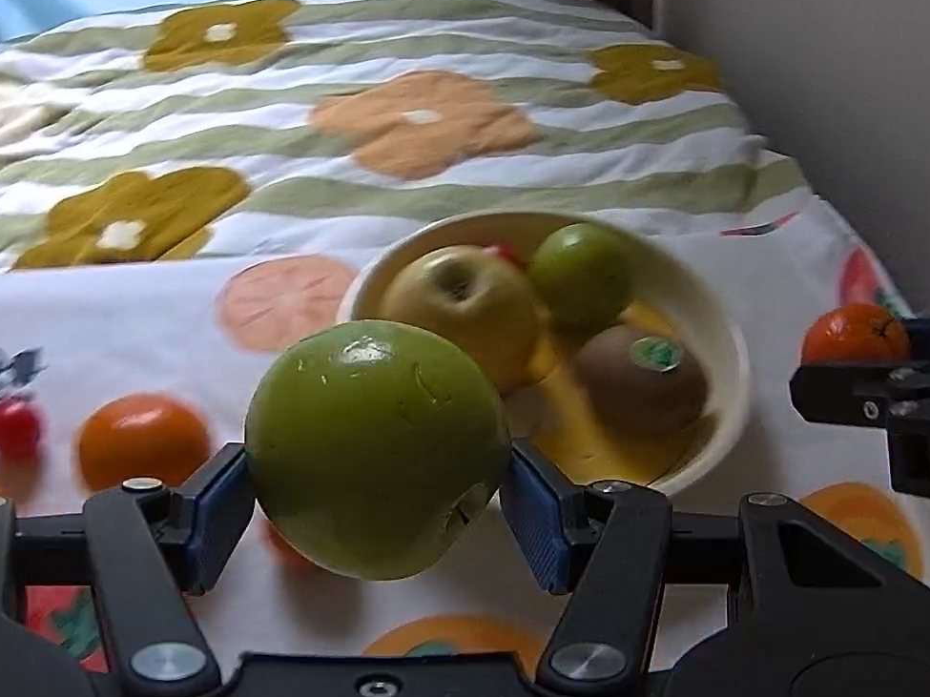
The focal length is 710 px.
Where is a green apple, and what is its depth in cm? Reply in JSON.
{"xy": [372, 433], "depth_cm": 11.9}
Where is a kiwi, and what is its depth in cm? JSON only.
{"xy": [642, 381], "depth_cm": 29.2}
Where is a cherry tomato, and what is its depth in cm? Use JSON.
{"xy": [11, 428], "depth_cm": 30.4}
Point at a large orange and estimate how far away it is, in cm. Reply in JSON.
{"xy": [144, 433], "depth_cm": 27.3}
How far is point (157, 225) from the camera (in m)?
0.77
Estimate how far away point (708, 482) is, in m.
0.29
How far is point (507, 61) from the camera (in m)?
1.04
